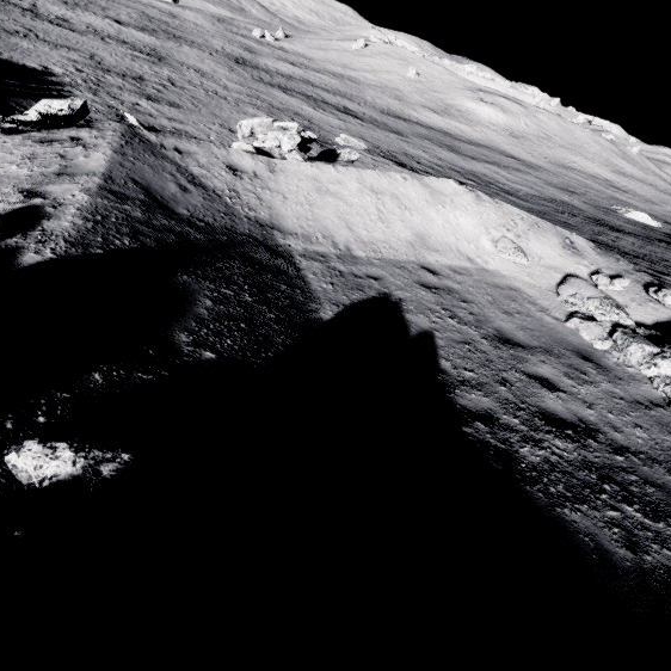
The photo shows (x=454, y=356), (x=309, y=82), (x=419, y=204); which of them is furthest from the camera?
(x=309, y=82)

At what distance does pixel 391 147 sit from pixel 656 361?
45.5 m

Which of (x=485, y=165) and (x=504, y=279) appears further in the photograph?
(x=485, y=165)

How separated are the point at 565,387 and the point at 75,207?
8666mm

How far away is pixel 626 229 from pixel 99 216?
5394 centimetres

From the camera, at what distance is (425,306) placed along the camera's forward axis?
8040 mm

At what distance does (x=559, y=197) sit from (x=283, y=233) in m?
57.2

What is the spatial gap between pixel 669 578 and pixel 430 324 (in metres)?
4.69

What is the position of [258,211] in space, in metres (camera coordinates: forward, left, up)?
(9.18, 1.86, 2.99)

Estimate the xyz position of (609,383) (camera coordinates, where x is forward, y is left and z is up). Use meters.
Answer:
(7.23, -5.13, -0.90)

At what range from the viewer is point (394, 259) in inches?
386

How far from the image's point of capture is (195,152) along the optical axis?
31.9ft

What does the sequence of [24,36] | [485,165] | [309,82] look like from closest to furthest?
[24,36], [485,165], [309,82]

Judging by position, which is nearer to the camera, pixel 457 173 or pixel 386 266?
pixel 386 266

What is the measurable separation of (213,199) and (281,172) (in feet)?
9.07

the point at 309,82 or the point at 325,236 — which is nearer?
the point at 325,236

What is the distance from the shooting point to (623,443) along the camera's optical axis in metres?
5.83

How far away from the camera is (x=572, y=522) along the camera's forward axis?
4295 mm

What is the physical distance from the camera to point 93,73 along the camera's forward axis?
33886 mm

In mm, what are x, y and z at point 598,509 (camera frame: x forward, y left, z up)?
(4559, -3109, -2049)

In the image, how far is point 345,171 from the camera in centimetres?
1159

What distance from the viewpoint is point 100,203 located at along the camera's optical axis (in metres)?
6.36

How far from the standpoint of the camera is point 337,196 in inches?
425
